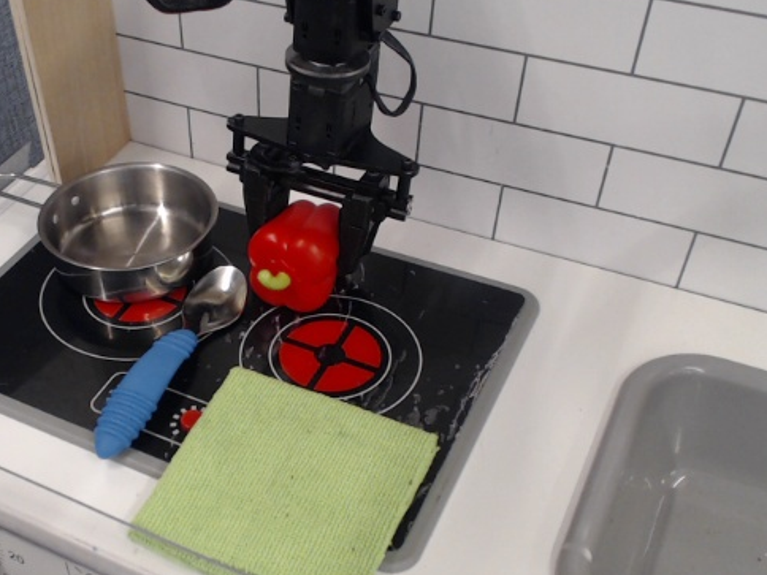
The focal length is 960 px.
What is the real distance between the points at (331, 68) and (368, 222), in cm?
7.8
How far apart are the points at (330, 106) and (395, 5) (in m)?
0.055
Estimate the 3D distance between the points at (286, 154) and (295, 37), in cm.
7.9
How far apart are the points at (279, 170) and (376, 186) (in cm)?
5.4
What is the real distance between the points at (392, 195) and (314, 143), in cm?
4.7
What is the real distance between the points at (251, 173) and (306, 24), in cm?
8.6
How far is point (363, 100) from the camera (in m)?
0.477
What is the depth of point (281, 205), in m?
0.528
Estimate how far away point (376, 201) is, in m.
0.476
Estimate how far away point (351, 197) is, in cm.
47.9
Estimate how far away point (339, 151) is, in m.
0.470
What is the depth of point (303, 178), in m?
0.493
